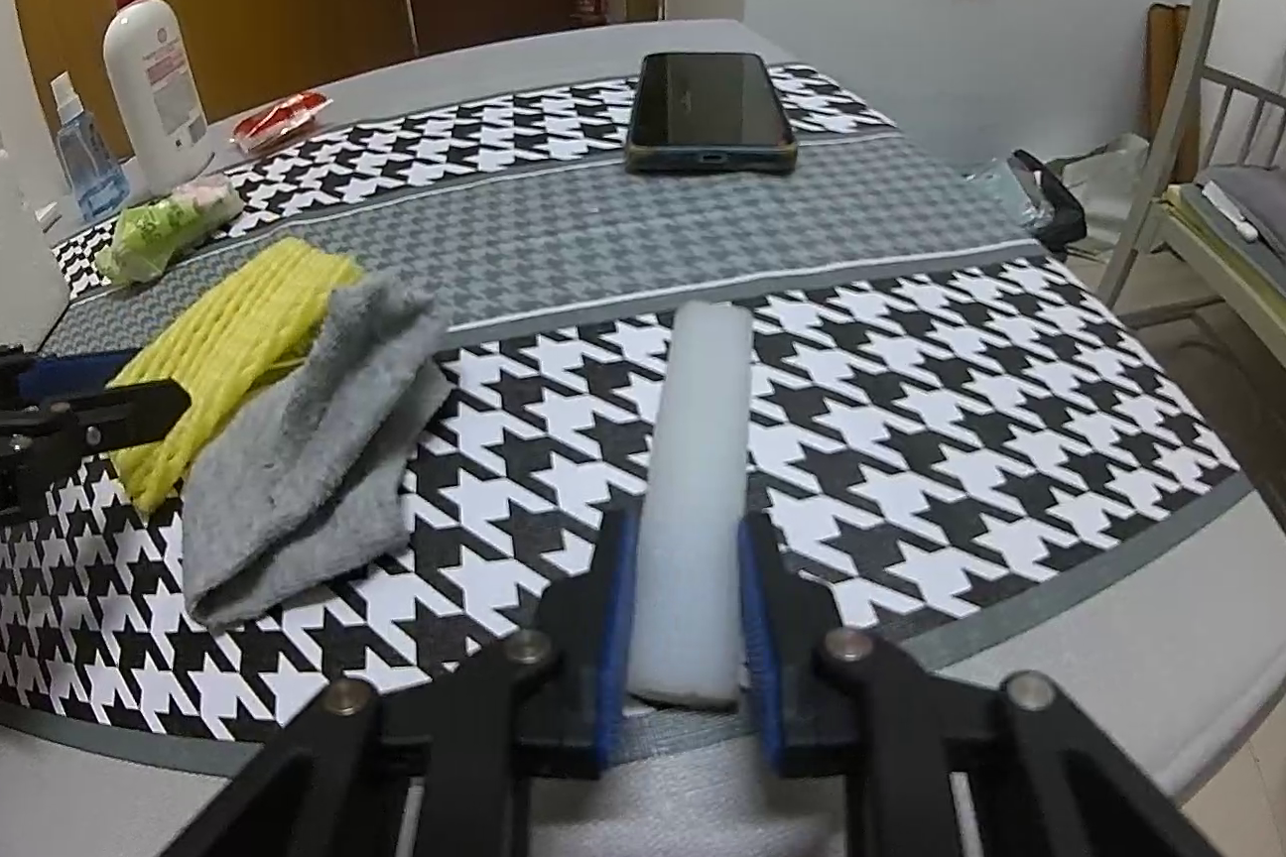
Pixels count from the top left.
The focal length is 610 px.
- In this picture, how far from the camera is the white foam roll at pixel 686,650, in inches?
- 4.2 inches
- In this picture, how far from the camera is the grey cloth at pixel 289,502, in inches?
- 4.9 inches
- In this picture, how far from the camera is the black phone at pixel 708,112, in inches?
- 11.0 inches
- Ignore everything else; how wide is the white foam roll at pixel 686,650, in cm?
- 2.2 centimetres
